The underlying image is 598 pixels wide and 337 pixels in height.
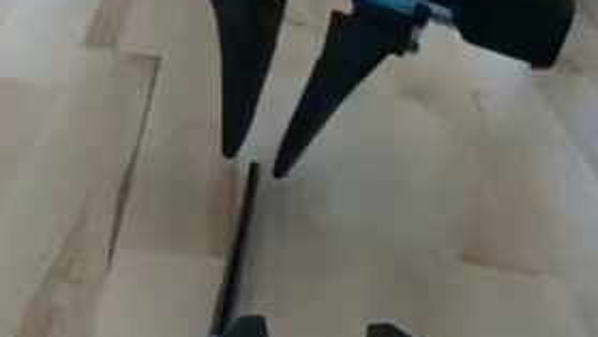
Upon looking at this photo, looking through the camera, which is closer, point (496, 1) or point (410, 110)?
point (496, 1)

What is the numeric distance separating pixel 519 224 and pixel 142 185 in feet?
0.535

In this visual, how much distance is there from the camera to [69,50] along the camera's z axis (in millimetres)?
361

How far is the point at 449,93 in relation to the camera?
403 mm

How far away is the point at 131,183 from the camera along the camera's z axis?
0.278m

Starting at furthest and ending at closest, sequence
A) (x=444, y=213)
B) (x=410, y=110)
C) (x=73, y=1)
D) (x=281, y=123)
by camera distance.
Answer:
1. (x=73, y=1)
2. (x=410, y=110)
3. (x=281, y=123)
4. (x=444, y=213)

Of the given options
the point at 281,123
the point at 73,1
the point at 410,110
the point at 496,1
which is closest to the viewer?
the point at 496,1

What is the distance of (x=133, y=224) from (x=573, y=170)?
22.3 cm

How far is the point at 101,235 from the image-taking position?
24.9 cm

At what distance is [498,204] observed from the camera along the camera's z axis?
0.316 meters

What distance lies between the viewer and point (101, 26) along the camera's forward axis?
392 mm

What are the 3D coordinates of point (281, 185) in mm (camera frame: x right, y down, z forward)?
(-8, 8, 297)

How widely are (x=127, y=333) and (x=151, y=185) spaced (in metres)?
0.080

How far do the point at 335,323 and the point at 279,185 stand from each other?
0.260ft

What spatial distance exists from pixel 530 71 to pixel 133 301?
0.320 meters

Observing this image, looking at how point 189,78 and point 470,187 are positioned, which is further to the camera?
point 189,78

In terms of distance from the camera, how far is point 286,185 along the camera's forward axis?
297mm

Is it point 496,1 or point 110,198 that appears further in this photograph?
point 110,198

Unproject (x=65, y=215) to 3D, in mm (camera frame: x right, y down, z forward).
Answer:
(-87, 18, 254)

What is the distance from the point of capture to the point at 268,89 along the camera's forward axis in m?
0.368

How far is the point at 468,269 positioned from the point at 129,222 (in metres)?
0.132

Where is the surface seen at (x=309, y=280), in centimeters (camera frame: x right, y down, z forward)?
(0.4, 4.1, 25.0)

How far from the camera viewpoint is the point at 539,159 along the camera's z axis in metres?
0.358
